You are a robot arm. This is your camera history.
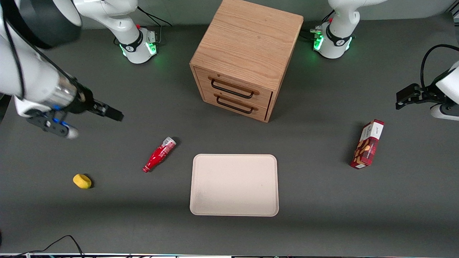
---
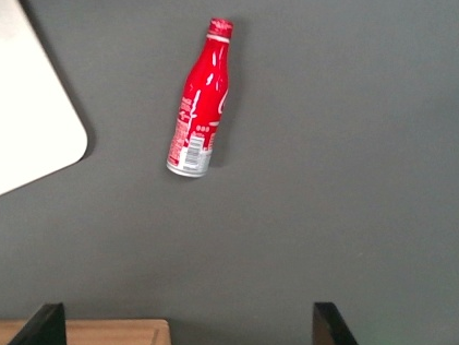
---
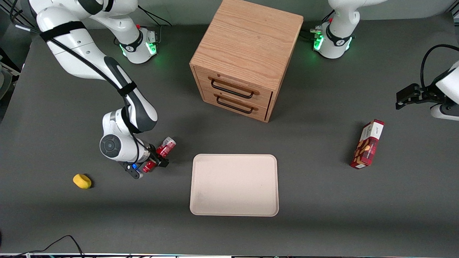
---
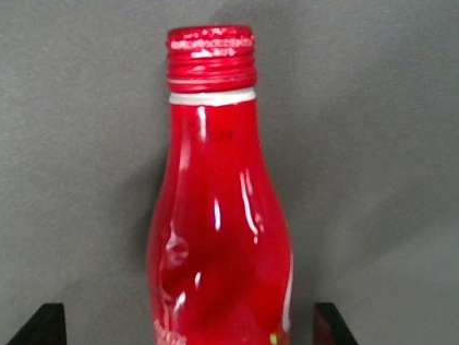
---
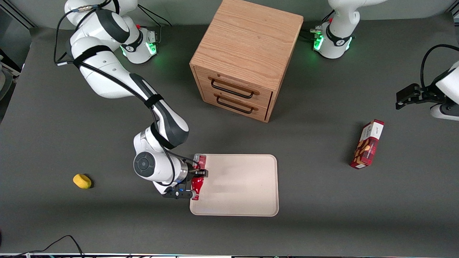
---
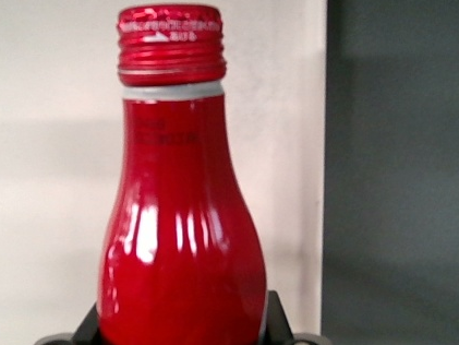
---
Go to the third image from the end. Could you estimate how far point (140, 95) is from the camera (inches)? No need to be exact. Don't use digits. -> six inches
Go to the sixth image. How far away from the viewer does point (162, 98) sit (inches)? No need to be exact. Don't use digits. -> four inches
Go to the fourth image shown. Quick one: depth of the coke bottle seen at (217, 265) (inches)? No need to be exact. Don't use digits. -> five inches
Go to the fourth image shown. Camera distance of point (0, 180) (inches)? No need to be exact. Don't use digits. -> six inches
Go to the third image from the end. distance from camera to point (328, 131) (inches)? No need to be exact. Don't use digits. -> six inches
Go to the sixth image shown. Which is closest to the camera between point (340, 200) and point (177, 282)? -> point (177, 282)
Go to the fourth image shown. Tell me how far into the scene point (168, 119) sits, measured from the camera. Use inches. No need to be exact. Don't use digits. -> six inches
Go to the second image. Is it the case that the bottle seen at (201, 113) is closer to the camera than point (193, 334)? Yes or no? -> yes
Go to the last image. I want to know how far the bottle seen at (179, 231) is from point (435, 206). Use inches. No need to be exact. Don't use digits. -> six inches
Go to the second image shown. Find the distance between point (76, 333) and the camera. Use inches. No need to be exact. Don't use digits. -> twenty-four inches
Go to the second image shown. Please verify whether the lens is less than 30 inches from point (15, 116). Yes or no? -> yes
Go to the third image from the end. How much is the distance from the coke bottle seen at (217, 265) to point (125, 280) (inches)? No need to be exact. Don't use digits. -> three inches
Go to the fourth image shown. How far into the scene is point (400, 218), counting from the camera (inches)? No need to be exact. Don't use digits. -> seven inches
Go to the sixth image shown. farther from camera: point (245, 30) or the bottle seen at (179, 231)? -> point (245, 30)
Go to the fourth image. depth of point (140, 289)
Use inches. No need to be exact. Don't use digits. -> seven inches
